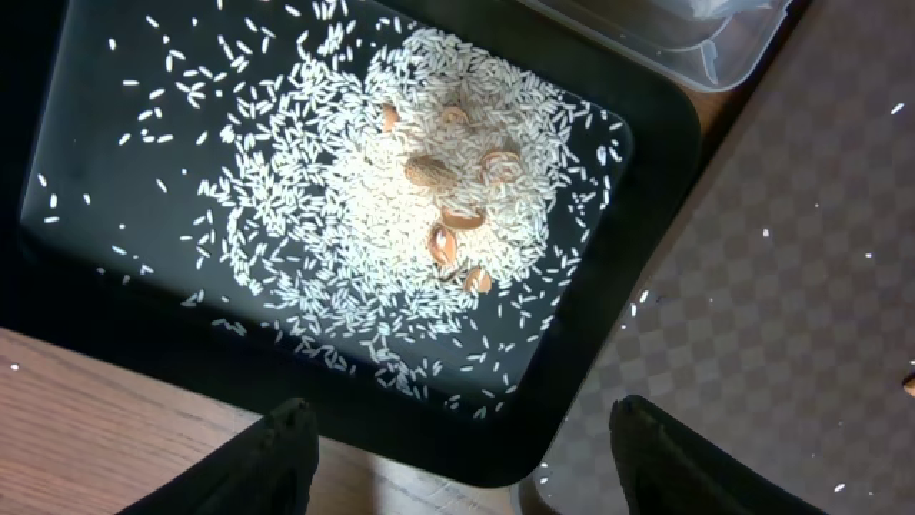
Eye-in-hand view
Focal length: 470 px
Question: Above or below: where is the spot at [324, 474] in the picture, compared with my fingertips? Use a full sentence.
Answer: The spot at [324, 474] appears below the fingertips in the picture.

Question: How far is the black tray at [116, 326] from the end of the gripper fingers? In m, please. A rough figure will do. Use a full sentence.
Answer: The distance separating the black tray at [116, 326] from the fingertips is 0.18 m.

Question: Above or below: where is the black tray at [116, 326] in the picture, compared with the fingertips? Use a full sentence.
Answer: In the picture, the black tray at [116, 326] is above the fingertips.

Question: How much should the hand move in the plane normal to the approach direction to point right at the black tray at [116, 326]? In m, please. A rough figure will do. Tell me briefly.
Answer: Go 0.15 m left and 0.04 m down.

